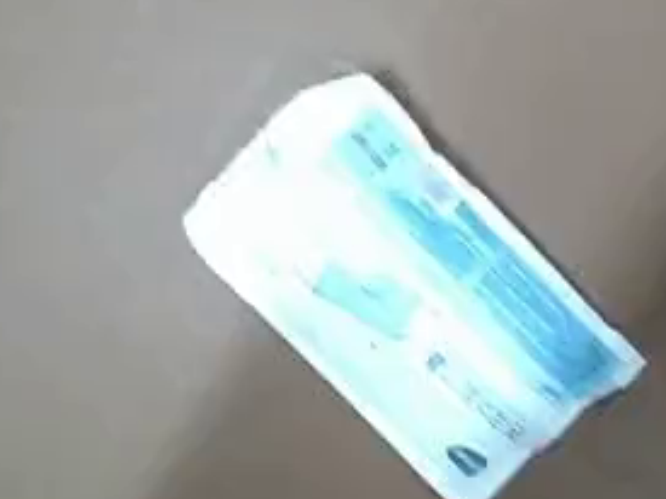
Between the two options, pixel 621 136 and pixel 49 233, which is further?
pixel 49 233

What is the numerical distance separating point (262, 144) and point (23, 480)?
0.901ft

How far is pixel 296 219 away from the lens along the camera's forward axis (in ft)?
1.758

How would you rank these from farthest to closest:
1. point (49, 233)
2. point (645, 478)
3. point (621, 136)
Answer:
point (49, 233) > point (645, 478) > point (621, 136)

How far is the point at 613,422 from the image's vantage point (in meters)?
0.530

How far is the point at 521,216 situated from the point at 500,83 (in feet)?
0.243

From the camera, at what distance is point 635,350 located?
51.8 cm

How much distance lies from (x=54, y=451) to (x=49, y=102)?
0.714ft

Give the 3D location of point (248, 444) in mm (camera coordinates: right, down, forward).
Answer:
(-50, 120, 583)

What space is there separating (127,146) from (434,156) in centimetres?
18.1

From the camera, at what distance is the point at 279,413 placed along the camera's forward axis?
575mm

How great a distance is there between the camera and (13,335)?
1.981 ft

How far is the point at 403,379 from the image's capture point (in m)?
0.540

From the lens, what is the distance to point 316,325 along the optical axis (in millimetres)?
546

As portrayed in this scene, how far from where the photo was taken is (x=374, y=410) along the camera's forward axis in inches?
21.67

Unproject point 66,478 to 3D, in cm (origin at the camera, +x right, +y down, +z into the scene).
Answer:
(-16.7, 14.6, 61.6)

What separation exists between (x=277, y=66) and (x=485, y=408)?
0.742ft

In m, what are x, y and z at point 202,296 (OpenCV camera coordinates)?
(-0.075, 0.028, 0.570)

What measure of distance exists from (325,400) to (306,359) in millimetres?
29

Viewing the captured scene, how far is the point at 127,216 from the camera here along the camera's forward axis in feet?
1.874

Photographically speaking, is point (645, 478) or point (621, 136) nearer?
point (621, 136)

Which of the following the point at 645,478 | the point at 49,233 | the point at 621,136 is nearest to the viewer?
the point at 621,136
